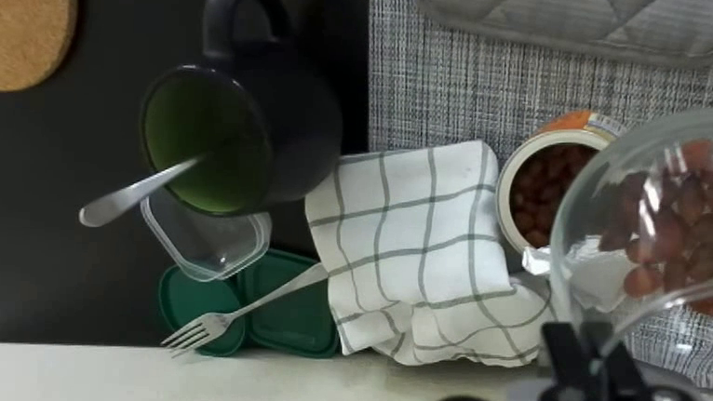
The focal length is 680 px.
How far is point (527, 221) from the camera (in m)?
0.413
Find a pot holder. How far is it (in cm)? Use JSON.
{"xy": [652, 11], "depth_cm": 39.2}
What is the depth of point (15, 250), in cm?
63.5
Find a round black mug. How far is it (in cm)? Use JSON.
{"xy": [242, 109], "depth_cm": 38.2}
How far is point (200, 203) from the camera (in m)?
0.417
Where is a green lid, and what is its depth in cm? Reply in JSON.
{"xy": [188, 297], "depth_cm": 58.9}
